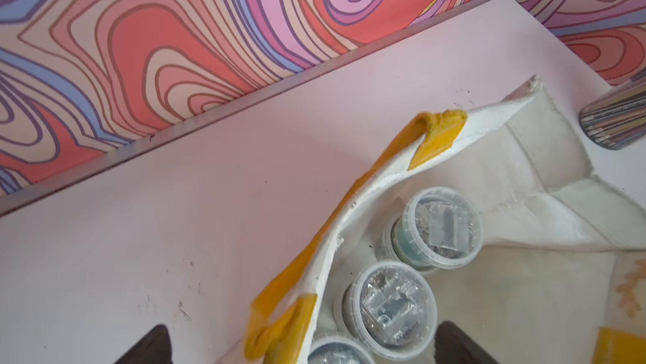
am i left of the canvas bag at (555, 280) yes
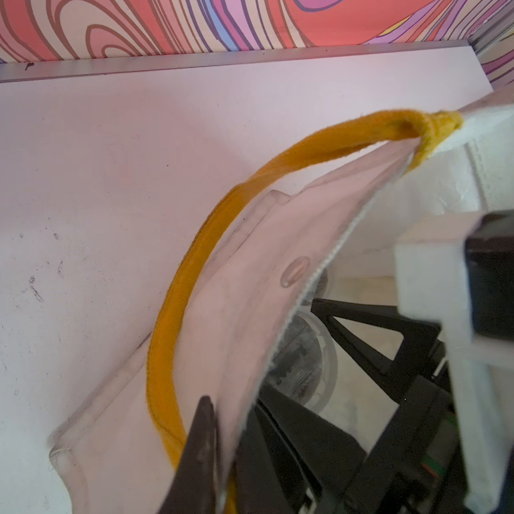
am i left of the canvas bag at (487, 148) yes
